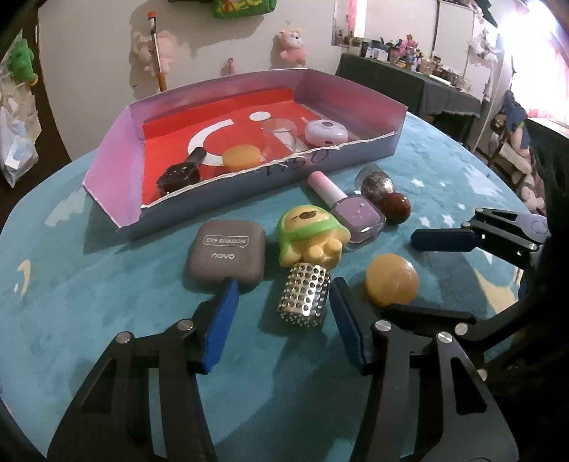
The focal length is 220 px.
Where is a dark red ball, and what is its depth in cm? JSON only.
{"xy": [395, 206], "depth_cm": 15.8}
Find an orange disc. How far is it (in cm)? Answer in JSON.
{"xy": [392, 279], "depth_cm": 12.0}
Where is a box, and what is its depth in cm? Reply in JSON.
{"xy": [370, 116], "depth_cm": 25.2}
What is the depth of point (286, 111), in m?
0.315
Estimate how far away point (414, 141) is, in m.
0.282
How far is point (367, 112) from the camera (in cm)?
25.3
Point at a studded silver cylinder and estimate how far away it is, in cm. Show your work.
Position in the image: (305, 294)
Edges: (284, 289), (326, 299)
Apparent size = √((326 − 284)² + (299 − 289)²) = 43 px
True size ≈ 2.3 cm
Depth = focal length × true size / apparent size = 220 × 2.3 / 43 = 11.8 cm
